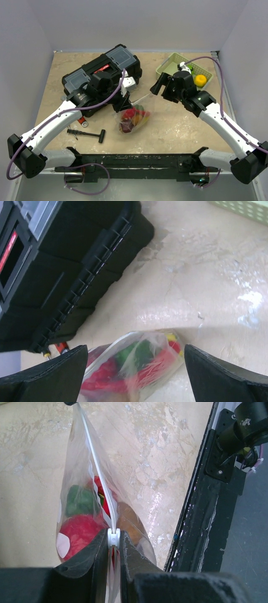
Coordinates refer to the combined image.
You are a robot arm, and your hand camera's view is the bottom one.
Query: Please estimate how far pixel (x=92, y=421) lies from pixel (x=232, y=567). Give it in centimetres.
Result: 46.1
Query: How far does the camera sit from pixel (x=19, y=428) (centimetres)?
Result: 36.3
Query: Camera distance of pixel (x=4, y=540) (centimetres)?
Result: 32.1
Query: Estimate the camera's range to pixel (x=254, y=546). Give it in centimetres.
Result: 44.4
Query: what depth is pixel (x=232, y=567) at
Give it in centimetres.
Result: 42.0
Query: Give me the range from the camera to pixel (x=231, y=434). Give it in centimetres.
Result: 41.6
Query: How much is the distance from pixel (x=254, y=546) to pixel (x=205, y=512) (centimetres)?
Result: 14.6
